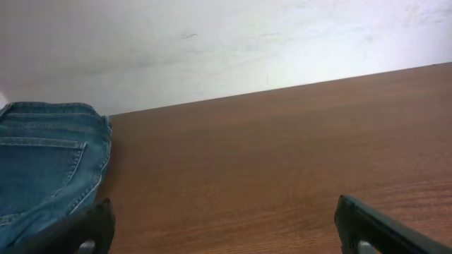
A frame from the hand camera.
Tell me the sideways distance I'd have to cover to line up with the stitched pocket @ [39, 161].
A. right by 298 mm
B. left by 298 mm
Answer: B.
What's the camera's distance to the stitched pocket @ [39, 161]?
A. 362 mm
B. 240 mm
Answer: A.
Robot, how far forward along the approach axis is the cloth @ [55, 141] from your fingertips?
A. 408 mm
B. 266 mm
Answer: B.
How far must the arm move sideways so the gripper is aligned with the cloth?
A. right by 292 mm
B. left by 292 mm
Answer: B.
